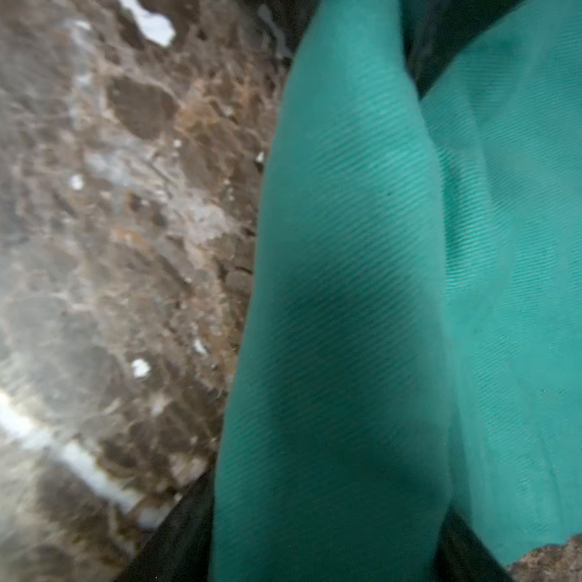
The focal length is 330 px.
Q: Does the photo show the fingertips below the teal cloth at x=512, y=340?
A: yes
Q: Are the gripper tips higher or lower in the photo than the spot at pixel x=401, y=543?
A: higher
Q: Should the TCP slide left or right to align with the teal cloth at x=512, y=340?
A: right
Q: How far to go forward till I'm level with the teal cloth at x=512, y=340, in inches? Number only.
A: 1.5
